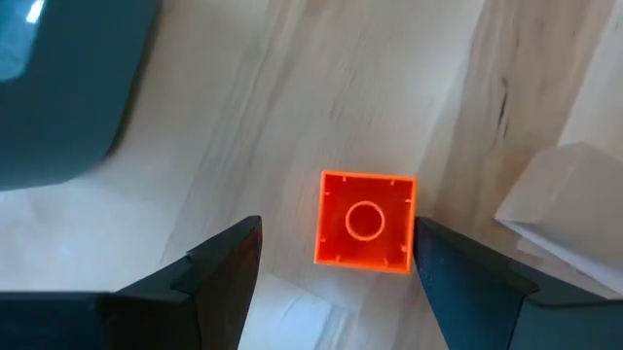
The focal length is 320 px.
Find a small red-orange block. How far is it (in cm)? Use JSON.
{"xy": [365, 223], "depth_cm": 11.8}
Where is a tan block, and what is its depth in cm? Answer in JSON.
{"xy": [569, 198], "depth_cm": 9.1}
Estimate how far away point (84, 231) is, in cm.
14.7
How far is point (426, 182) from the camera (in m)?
0.125
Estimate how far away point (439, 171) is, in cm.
12.5
